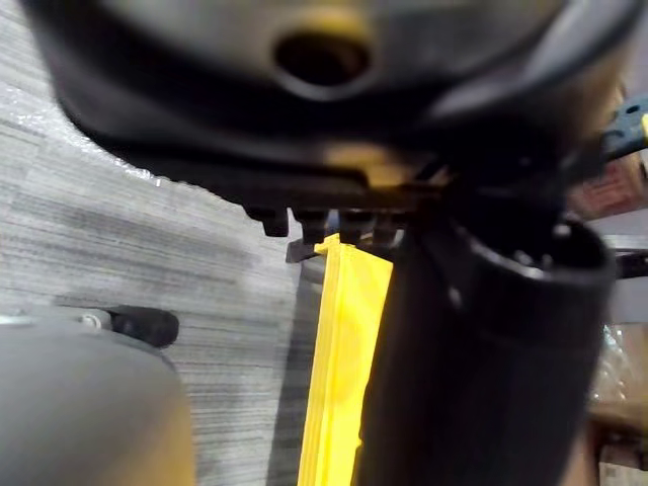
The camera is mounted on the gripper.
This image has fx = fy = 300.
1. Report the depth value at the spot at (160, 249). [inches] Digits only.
22.8
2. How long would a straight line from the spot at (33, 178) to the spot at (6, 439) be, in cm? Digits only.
60.4
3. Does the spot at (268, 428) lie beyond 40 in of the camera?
no
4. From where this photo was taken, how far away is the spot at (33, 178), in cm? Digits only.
48.8
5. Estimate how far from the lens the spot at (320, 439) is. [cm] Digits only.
51.6
